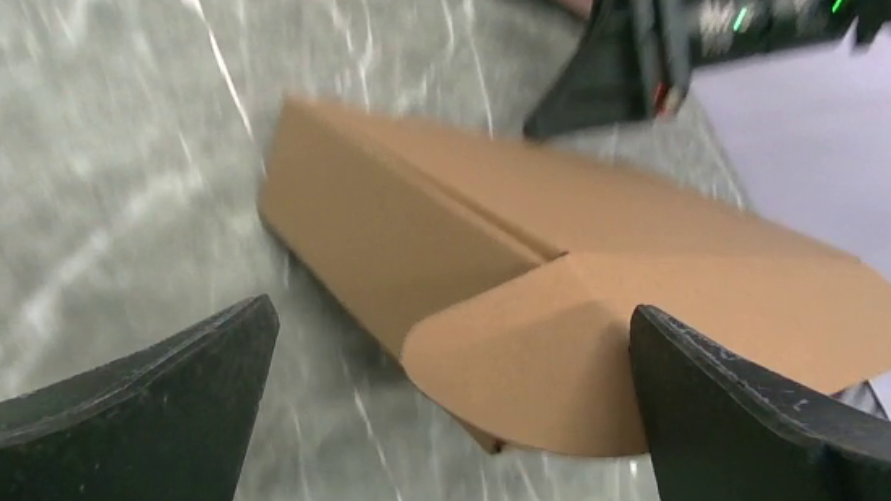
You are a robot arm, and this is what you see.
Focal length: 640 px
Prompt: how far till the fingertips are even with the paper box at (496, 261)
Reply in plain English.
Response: Depth-wise, along the approach, the paper box at (496, 261) lies in front of the fingers by 32 mm.

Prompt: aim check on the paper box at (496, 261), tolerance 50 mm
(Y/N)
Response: Y

